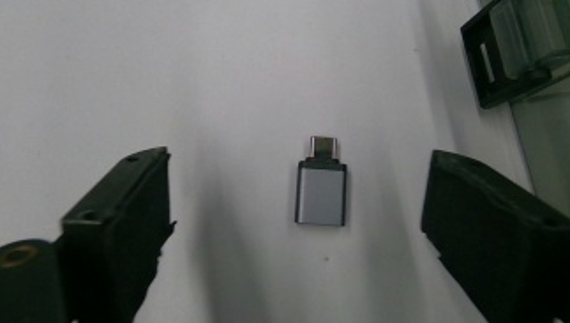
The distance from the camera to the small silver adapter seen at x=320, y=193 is 115 mm.
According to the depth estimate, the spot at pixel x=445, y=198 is 88 mm from the camera.
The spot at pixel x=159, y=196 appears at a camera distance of 82 mm.
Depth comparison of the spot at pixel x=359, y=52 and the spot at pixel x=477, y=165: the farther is the spot at pixel x=359, y=52.
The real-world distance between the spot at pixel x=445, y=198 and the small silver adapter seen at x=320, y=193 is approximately 37 mm.
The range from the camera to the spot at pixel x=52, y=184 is 119 mm.
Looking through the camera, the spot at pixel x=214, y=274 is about 116 mm away.
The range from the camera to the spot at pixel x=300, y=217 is 114 mm.
